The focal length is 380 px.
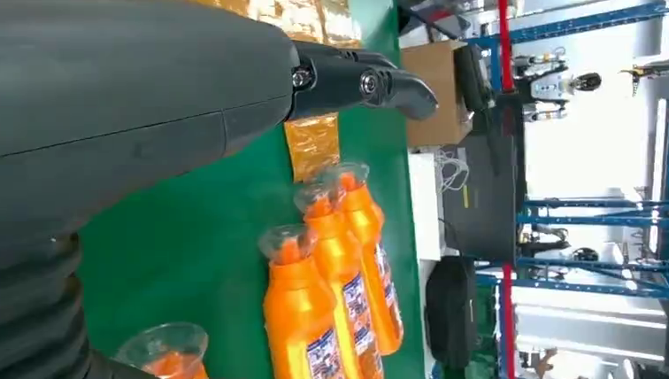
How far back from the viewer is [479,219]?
3.477 ft

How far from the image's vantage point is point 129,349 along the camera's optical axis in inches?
10.24

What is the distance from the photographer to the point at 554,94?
12.407 ft

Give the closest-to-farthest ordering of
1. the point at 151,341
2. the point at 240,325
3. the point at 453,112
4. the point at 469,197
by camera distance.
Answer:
the point at 151,341 → the point at 240,325 → the point at 453,112 → the point at 469,197

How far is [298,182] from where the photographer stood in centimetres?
47.2

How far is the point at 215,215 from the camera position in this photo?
13.89 inches

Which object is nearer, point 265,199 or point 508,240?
point 265,199

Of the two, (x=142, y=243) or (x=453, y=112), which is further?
(x=453, y=112)

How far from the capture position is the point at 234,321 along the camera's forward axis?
0.368 m

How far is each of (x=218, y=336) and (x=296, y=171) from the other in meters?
0.203

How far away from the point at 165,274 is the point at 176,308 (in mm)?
32

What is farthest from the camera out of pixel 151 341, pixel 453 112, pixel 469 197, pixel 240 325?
pixel 469 197

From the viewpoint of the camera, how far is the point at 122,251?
0.896 feet

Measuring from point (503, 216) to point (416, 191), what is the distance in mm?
302

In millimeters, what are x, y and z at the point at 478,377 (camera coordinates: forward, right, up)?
(2844, 1100, -1439)

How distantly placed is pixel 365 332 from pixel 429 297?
56.1cm

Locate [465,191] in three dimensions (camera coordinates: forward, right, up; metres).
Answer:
(1.070, 0.372, -0.007)

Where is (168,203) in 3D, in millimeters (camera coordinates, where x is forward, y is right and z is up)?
(309, -135, -11)

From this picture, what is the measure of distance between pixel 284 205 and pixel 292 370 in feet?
0.584

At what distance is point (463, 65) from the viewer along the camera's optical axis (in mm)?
744

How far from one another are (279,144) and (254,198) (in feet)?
0.253

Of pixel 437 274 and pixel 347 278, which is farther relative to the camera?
pixel 437 274

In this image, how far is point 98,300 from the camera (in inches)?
10.11
